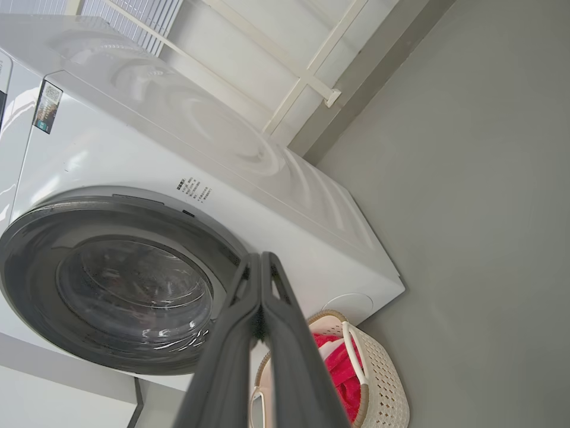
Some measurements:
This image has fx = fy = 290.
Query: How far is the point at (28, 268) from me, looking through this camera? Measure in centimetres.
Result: 44.0 cm
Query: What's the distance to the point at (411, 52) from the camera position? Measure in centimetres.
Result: 113.5 cm
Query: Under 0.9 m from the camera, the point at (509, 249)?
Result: yes
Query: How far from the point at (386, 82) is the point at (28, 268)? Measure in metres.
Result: 1.244 m
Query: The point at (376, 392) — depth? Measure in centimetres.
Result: 44.2 cm
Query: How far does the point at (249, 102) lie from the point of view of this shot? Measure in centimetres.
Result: 137.5 cm
